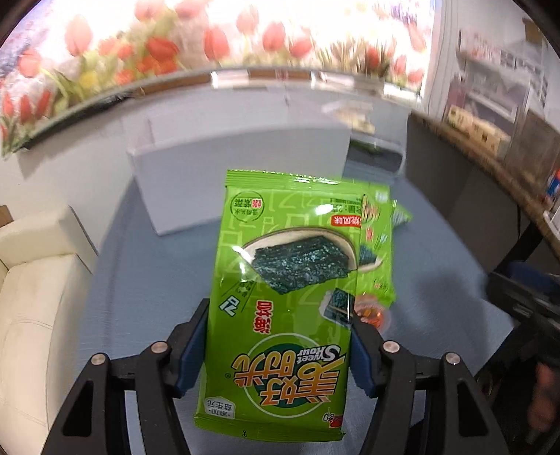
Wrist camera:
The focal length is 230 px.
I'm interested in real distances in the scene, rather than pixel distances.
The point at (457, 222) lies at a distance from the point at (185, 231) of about 1468 mm.
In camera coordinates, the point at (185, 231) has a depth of 277 mm.
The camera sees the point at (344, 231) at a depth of 105 mm.
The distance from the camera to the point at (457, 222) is 1083 mm.
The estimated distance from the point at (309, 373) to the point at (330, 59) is 703 mm.
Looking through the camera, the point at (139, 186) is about 214 mm away.
